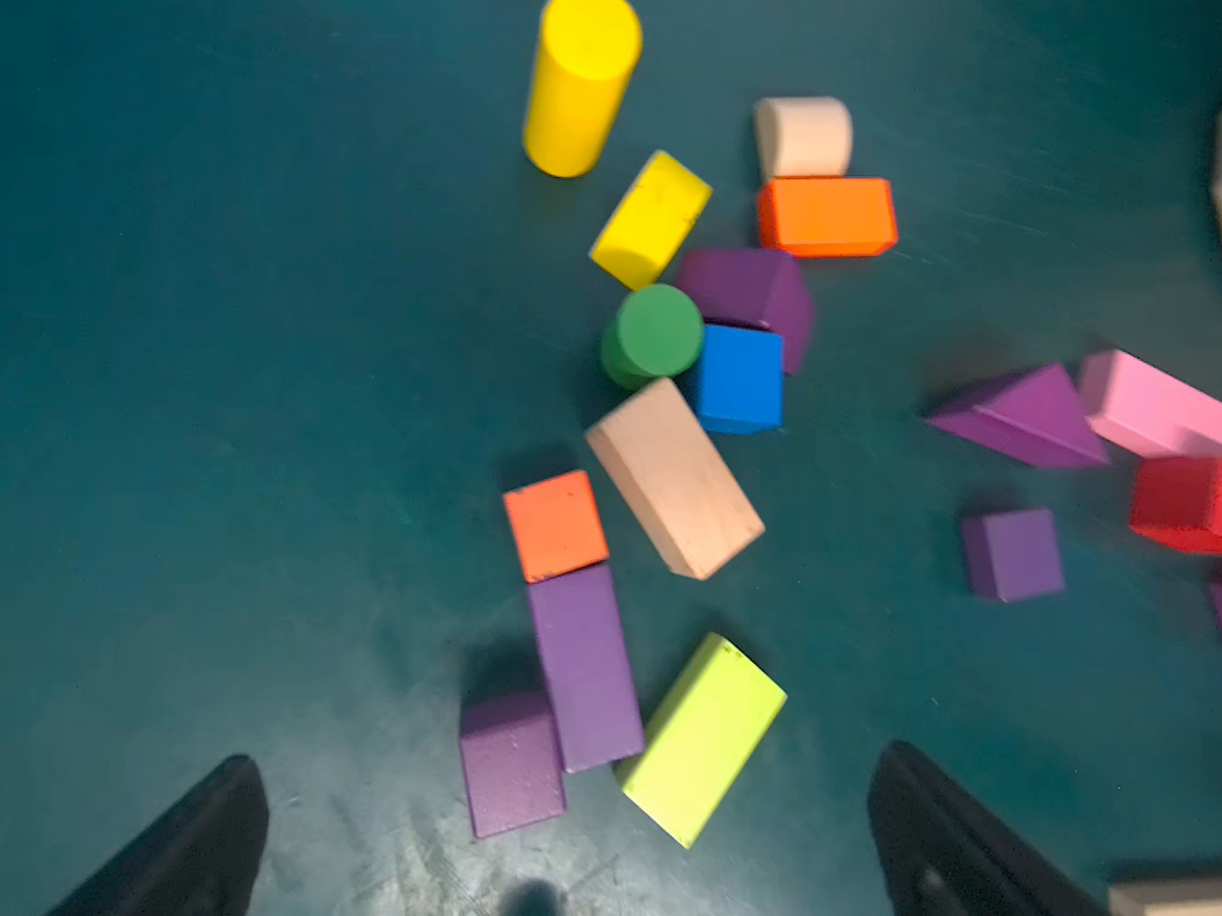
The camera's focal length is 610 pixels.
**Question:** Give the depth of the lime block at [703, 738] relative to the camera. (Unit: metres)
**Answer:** 0.209

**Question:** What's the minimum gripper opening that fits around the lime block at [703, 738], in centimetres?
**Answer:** 3.4

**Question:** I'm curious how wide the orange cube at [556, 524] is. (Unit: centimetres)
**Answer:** 3.0

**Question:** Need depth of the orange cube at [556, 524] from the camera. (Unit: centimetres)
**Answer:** 21.0

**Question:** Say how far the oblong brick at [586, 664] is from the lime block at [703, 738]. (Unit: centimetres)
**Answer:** 4.7

